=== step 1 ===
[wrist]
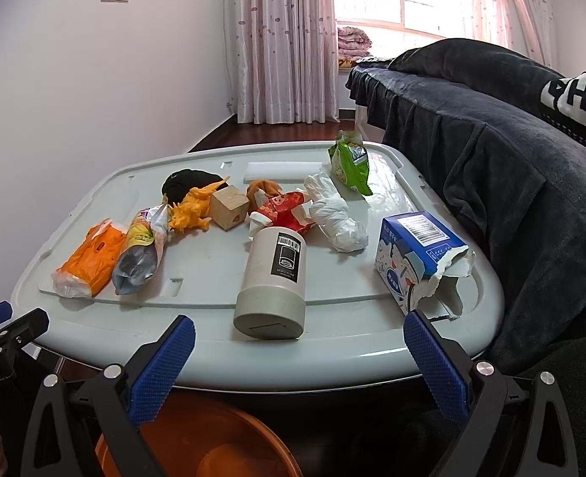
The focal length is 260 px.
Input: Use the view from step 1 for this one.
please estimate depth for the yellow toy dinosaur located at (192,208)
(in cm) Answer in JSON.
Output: {"estimate_cm": 29.1}
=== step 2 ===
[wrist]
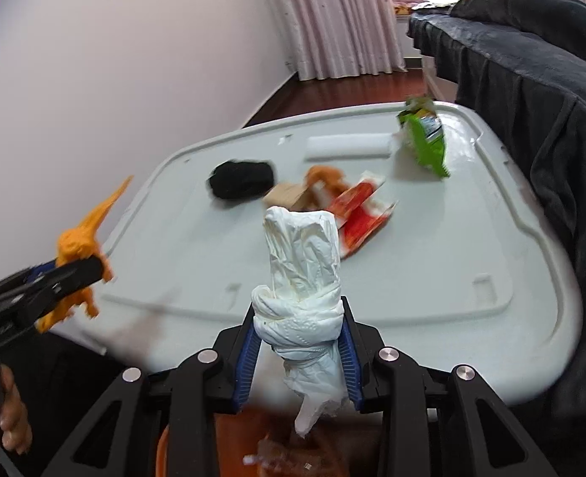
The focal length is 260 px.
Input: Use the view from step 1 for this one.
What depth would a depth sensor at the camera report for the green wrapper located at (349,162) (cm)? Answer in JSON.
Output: {"estimate_cm": 31.8}
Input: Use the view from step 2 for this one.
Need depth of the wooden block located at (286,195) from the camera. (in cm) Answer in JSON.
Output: {"estimate_cm": 26.5}
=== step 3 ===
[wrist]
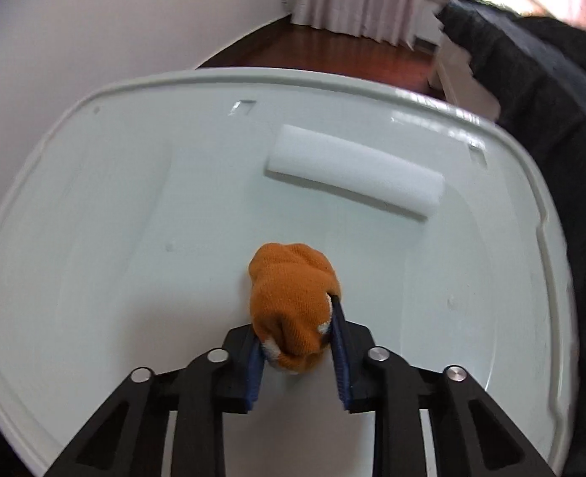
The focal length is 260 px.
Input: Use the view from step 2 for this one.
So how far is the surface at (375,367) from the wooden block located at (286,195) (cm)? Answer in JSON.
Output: {"estimate_cm": 21.3}
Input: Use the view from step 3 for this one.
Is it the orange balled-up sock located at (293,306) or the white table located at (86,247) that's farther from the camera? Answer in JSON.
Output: {"estimate": "white table"}
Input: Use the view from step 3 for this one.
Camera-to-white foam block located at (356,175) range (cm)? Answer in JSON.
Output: {"estimate_cm": 16.0}
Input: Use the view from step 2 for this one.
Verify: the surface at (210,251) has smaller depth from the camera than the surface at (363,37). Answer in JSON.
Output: {"estimate": true}
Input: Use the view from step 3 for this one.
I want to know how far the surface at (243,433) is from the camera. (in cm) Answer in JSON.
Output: {"estimate_cm": 10.0}
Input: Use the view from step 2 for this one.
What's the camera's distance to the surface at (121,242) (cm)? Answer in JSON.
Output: {"estimate_cm": 38.7}
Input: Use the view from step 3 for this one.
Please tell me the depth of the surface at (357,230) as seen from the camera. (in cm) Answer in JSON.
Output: {"estimate_cm": 15.8}
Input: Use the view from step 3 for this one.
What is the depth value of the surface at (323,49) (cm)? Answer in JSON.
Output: {"estimate_cm": 118.6}
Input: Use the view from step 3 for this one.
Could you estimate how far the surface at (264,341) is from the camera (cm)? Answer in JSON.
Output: {"estimate_cm": 9.4}
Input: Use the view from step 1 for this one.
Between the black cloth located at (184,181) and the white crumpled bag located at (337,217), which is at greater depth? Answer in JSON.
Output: {"estimate": "black cloth"}
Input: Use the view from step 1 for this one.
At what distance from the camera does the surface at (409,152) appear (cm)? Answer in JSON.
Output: {"estimate_cm": 46.4}
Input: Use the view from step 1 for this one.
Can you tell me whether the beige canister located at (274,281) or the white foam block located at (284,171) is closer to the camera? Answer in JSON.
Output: {"estimate": "beige canister"}
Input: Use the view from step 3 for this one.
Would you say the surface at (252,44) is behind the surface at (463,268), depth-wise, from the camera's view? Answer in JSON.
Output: {"estimate": true}
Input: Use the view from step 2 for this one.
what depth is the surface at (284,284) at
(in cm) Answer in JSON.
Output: {"estimate_cm": 9.5}
